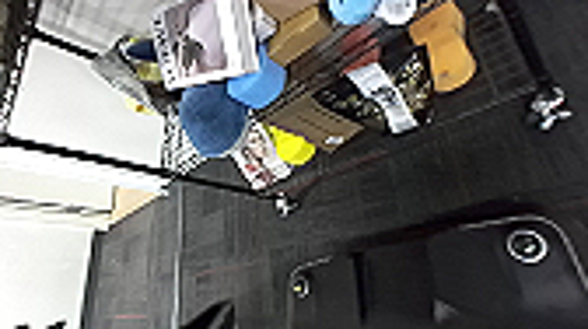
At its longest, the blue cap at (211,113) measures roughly 152 millimeters.
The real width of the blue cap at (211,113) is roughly 104 millimeters.
